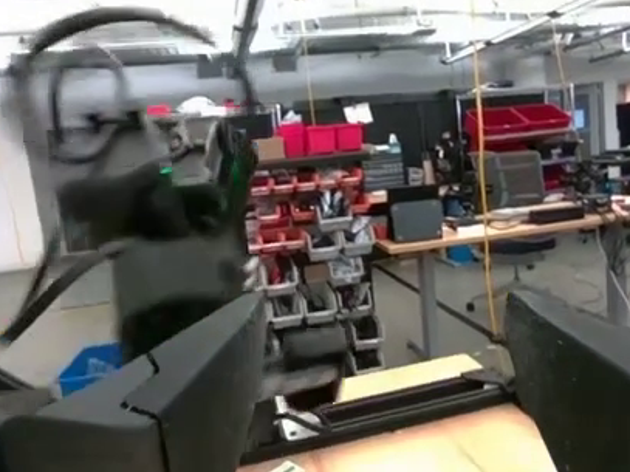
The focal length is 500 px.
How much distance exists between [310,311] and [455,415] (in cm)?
167.6

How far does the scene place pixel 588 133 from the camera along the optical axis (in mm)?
5282

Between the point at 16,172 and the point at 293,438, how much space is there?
18.660 ft

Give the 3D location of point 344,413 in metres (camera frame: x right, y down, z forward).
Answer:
(0.043, 0.257, 0.727)

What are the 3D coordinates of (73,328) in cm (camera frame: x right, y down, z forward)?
(-189.4, 73.0, 401.2)

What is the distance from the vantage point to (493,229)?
2462 millimetres

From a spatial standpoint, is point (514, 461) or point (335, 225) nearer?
point (514, 461)

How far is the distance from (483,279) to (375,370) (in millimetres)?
2179

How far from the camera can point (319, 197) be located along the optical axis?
2.312 metres

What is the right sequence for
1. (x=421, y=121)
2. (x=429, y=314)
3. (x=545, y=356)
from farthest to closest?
(x=421, y=121) → (x=429, y=314) → (x=545, y=356)

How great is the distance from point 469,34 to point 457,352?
3.621m

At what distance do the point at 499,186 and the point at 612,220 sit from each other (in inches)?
52.07

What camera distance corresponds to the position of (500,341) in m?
3.016

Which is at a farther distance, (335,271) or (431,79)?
(431,79)

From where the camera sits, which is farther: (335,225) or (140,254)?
(335,225)

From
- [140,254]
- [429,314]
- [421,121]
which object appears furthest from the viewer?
[421,121]

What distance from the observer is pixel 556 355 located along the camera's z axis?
8.4cm

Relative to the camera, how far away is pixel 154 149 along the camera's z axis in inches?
11.10

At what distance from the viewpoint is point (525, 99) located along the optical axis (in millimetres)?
5346

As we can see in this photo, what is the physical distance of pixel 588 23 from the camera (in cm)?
509.8

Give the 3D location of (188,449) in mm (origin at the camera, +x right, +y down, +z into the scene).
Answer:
(-17, 28, 67)

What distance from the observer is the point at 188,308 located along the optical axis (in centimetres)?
25.5

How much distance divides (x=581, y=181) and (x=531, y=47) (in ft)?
9.580
